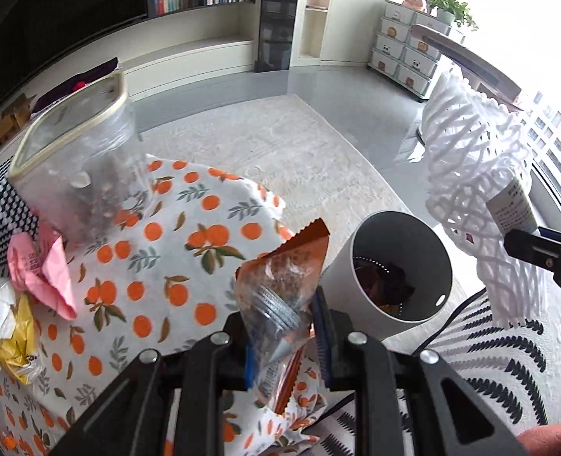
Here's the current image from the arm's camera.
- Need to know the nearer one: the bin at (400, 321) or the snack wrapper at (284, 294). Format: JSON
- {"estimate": "snack wrapper"}
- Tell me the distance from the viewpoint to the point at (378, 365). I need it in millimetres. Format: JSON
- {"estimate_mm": 58}
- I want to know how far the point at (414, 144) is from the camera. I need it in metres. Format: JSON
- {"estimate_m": 1.094}
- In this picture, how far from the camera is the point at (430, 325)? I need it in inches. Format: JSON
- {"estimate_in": 22.2}
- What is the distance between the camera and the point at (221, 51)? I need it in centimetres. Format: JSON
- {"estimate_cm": 123.3}
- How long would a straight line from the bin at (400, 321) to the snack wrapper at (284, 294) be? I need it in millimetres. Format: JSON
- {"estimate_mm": 297}
